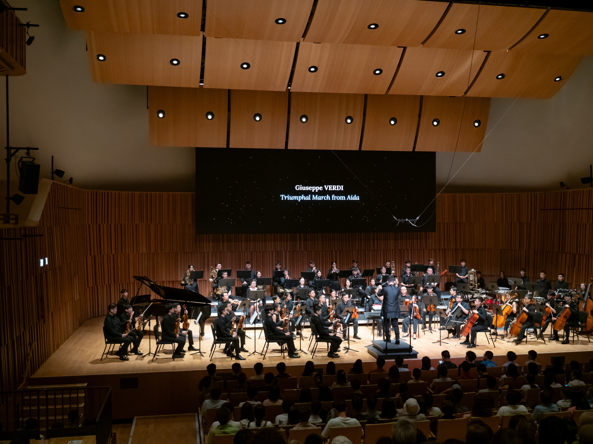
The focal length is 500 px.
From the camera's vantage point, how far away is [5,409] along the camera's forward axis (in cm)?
701

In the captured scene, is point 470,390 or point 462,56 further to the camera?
point 462,56

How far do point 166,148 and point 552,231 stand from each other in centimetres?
1133

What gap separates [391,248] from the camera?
15.4 m

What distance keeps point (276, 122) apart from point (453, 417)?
9.38m

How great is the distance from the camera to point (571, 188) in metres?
15.4

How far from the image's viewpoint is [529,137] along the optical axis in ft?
50.1

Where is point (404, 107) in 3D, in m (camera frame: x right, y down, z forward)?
(2.90, -3.08, 13.47)

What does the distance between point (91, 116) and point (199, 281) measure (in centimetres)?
523

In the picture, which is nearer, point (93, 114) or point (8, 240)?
point (8, 240)

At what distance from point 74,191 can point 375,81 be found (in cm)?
744

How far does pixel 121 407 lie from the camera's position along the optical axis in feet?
27.1

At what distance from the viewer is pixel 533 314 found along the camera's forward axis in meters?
10.4

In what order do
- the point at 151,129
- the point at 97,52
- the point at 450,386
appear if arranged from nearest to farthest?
the point at 450,386 → the point at 97,52 → the point at 151,129

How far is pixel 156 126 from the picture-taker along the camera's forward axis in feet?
40.8

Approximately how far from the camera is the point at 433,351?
988 cm

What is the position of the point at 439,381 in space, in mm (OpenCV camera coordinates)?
(1872, 2092, 6571)

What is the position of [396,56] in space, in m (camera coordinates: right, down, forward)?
(2.17, -3.60, 10.87)

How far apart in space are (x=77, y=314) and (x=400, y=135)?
9.44m

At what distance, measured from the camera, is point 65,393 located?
781cm

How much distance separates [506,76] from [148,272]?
34.1 ft

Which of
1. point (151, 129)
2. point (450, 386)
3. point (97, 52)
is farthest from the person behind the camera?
point (151, 129)

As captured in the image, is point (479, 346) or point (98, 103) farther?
point (98, 103)
